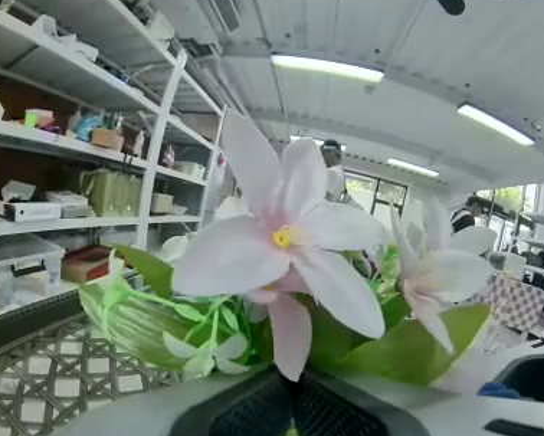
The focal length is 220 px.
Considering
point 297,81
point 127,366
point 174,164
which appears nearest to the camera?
point 127,366

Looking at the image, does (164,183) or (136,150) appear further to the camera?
(164,183)

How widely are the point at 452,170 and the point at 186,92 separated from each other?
16.816 feet

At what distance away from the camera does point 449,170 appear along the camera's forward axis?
3.978 meters

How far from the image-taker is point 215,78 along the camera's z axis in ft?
9.321

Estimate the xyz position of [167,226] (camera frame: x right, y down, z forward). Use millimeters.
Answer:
(-1345, 85, 2686)

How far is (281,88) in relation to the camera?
3485 mm

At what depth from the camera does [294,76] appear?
3.096 m

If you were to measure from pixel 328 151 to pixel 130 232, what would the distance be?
215.7 cm

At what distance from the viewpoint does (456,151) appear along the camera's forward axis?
11.489 feet

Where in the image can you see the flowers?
(281,242)

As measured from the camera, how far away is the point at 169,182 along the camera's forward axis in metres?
2.658

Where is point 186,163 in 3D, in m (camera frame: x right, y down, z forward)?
(-0.878, -0.576, 2.191)

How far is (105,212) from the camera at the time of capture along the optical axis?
4.104ft

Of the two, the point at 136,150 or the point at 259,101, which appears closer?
the point at 136,150

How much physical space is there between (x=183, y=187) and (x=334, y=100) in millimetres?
2795

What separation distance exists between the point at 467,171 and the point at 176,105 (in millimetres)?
5513

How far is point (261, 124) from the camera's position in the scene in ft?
15.861
